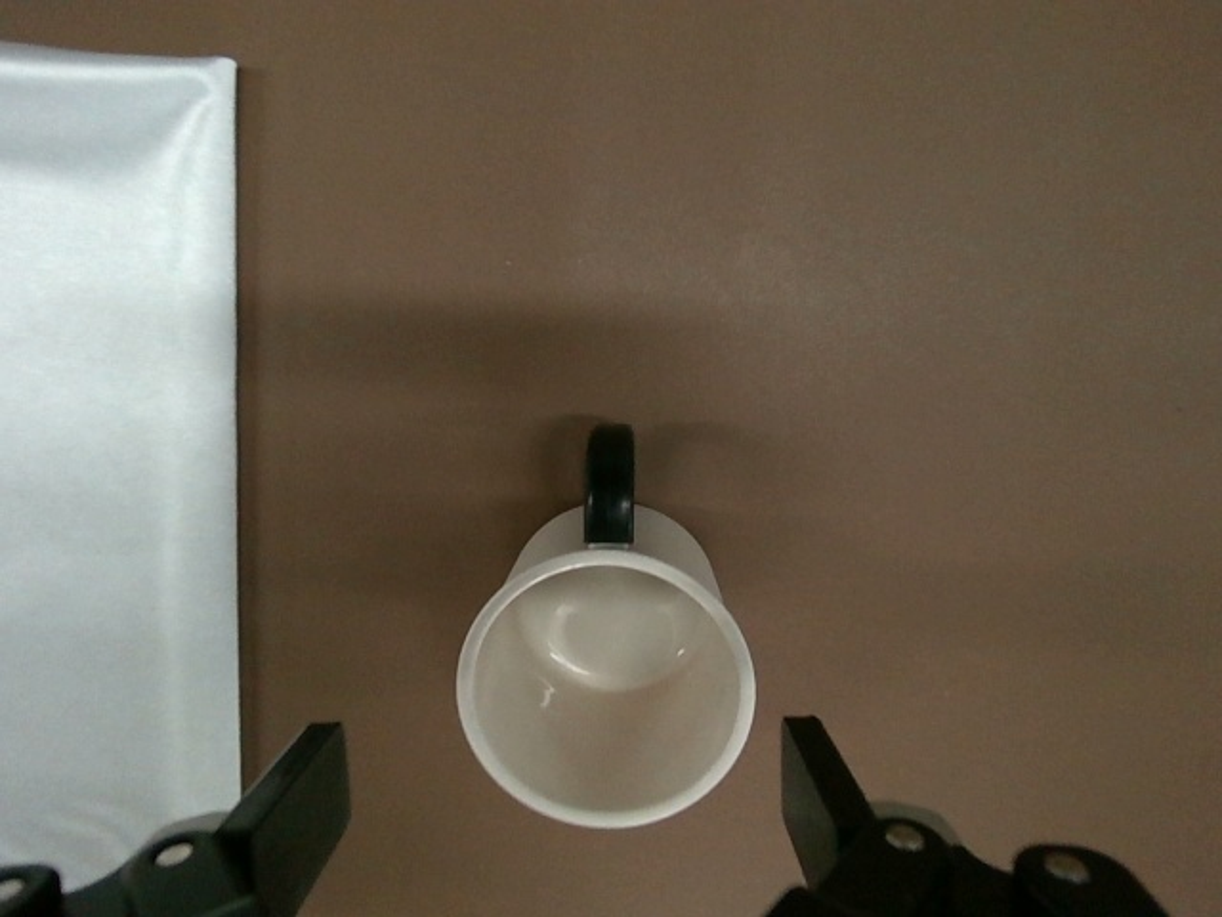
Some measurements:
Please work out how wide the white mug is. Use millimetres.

92 mm

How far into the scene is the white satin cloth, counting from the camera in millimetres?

330 mm

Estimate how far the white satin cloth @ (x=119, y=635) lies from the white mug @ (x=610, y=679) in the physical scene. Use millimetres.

222 mm

